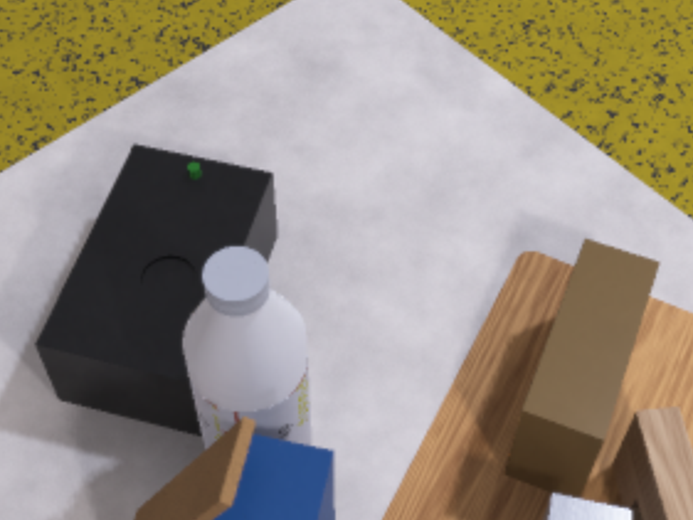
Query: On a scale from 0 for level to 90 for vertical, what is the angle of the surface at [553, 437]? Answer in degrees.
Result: 89
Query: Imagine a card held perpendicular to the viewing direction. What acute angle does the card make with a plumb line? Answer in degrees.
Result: 55
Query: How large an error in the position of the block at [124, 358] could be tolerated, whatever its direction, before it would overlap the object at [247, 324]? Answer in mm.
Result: 5
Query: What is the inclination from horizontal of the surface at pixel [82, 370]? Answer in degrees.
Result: 90
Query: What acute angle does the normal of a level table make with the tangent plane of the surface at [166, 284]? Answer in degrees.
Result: 89
